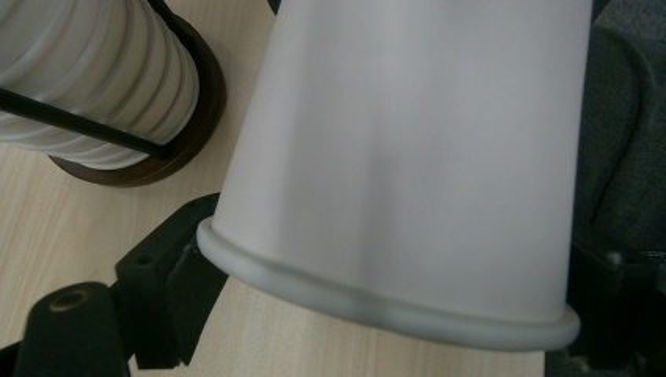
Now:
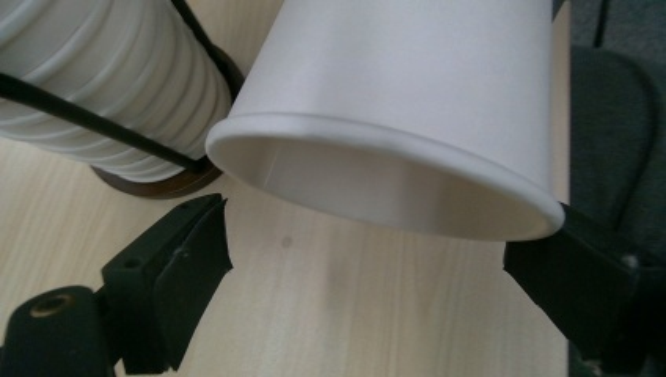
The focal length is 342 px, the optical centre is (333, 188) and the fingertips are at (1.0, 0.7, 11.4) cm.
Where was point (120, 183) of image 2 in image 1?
[78, 170]
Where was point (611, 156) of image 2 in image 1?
[596, 137]
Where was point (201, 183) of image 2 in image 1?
[170, 169]
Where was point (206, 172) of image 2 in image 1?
[174, 157]
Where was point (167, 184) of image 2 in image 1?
[132, 171]
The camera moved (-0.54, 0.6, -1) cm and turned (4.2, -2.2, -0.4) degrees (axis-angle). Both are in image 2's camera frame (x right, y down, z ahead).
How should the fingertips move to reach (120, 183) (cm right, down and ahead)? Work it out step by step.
In image 1: (78, 170)
Lens distortion: small
Corrected for the turn = (78, 170) rotated by (-4.2, 2.2, 0.4) degrees = (98, 194)
Disparity in x = 98 - 120 = -22 px
Pixels from centre = 98 - 333 = -235 px
Depth = (focal length · move right - pixels from centre · move ahead) / disparity = (342 · (-0.54) - (-235) · (-1)) / (-22) = (-184.68 - 235) / (-22) = -419.68 / (-22) = 19.1 cm
Right of the camera = (x - centre x) · depth / focal length = (120 - 333) · 19.1 / 342 = -11.9 cm
Down from the camera = (y - centre y) · depth / focal length = (183 - 188) · 19.1 / 342 = -0.3 cm
Offset = (right, down, depth) - fingertips = (-11.9, -0.3, 19.1) - (1.0, 0.7, 11.4) = (-12.9, -1.0, 7.7) cm
Would closing now pinch that exact spot? no
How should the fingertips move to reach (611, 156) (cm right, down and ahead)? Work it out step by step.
In image 1: (596, 137)
Lens distortion: small
Corrected for the turn = (596, 137) rotated by (-4.2, 2.2, 0.4) degrees = (616, 163)
Disparity in y = 163 - 156 = 7 px, too small to triangulate
Depth by eye ≈ 26.9 cm
Right of the camera ≈ 22.1 cm
Down from the camera ≈ -2.6 cm
Offset = (right, down, depth) - fingertips = (22.1, -2.6, 26.9) - (1.0, 0.7, 11.4) = (21.1, -3.3, 15.5) cm
Would closing now pinch that exact spot? no
